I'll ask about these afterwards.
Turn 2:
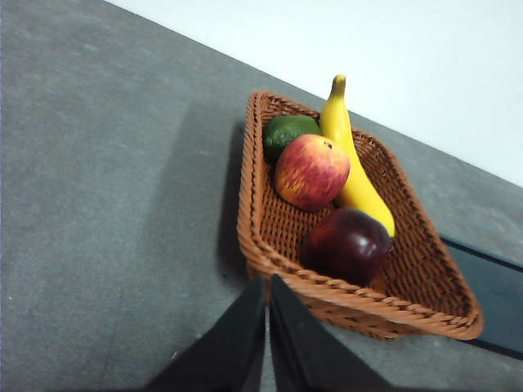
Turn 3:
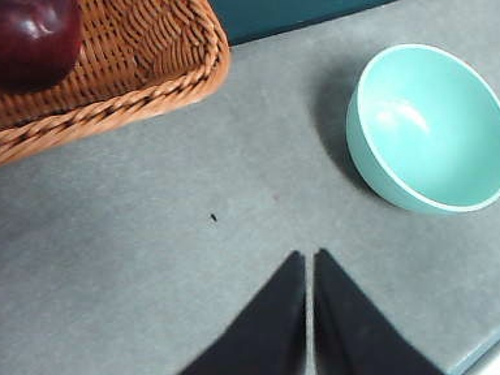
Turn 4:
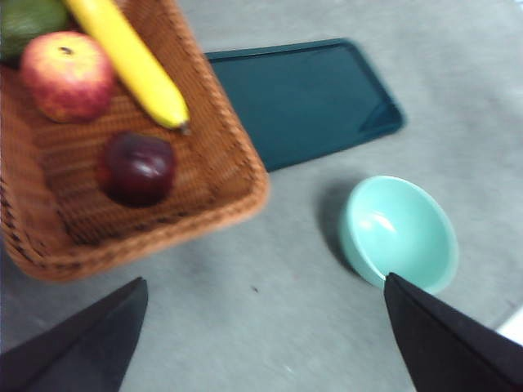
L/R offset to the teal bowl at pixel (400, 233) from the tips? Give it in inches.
Looks like 6.0 in right.
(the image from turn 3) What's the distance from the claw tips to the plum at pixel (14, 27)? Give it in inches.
8.8 in from the fingertips.
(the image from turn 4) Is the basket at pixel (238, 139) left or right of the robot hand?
The answer is left.
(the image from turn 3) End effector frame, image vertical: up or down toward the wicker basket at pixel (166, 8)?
Nudge it up.
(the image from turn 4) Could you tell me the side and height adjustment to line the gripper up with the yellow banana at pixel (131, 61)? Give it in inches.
Just 4.9 in left and 2.6 in up.
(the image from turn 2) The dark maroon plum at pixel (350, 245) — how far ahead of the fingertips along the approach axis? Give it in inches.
5.6 in.
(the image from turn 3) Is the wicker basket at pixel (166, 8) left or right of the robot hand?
It's left for the wicker basket at pixel (166, 8).
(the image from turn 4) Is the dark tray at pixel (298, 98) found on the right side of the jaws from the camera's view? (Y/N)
Y.
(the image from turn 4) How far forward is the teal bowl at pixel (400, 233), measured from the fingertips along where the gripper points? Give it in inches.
Around 11.1 in forward.
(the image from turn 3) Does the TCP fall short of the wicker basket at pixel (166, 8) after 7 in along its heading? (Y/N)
Y.
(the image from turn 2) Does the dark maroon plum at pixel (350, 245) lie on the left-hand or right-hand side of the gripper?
Right, I think.
